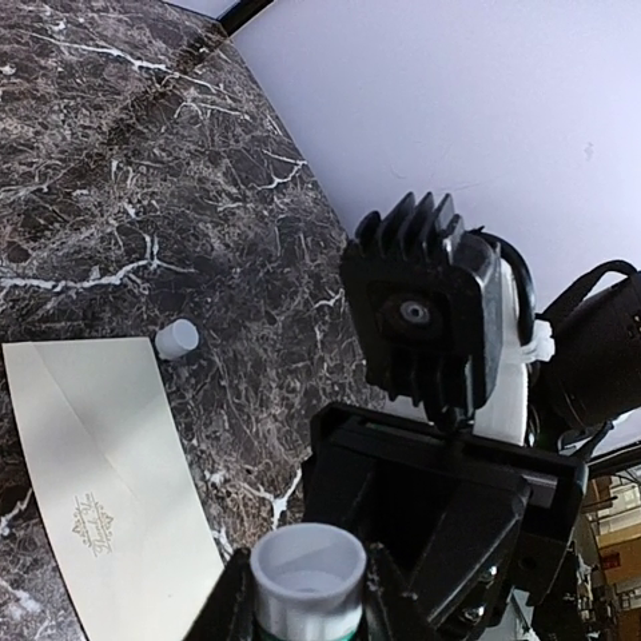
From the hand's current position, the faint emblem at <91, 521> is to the left.
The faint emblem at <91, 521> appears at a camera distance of twenty-two centimetres.
